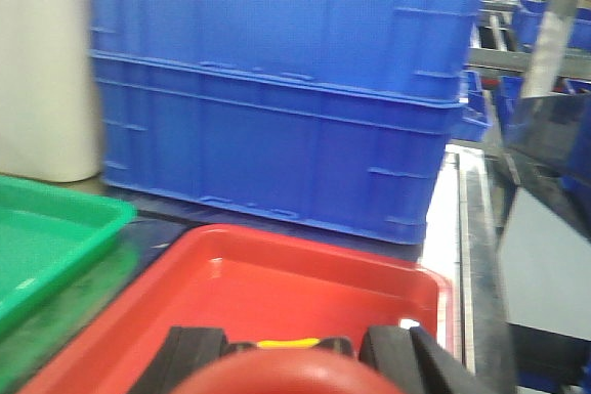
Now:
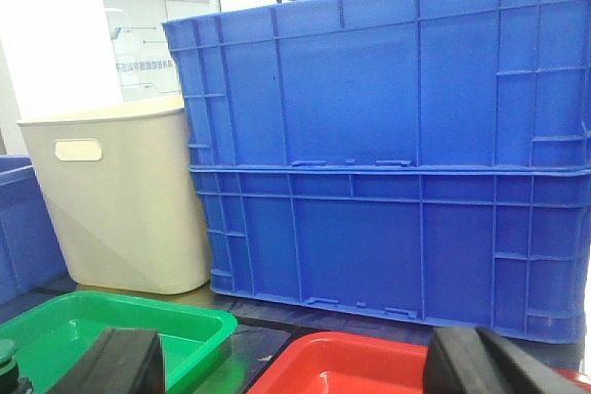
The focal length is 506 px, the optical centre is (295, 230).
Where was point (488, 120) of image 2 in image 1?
[381, 49]
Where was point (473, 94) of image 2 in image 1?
[372, 23]
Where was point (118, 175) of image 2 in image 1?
[7, 49]
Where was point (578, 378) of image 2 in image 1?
[416, 268]
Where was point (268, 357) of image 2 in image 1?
[163, 245]
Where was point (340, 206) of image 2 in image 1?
[242, 111]
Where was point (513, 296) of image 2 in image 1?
[380, 205]
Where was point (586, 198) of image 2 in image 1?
[445, 127]
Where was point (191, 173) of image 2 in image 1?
[91, 58]
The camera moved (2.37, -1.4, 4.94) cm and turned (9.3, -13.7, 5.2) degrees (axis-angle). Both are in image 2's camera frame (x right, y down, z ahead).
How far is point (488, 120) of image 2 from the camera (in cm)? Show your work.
Match in image 1: (381, 49)
Lens distortion: small
Without the rotation = (381, 49) rotated by (-9.3, 13.7, -5.2) degrees = (492, 116)
Disparity in x = 492 − 488 = 4 px, too small to triangulate
Depth by eye ≈ 43.6 cm
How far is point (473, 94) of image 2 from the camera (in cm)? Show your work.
Match in image 1: (372, 23)
Lens distortion: small
Without the rotation = (372, 23) rotated by (-9.3, 13.7, -5.2) degrees = (479, 93)
Disparity in x = 479 − 473 = 6 px, too small to triangulate
Depth by eye ≈ 43.4 cm
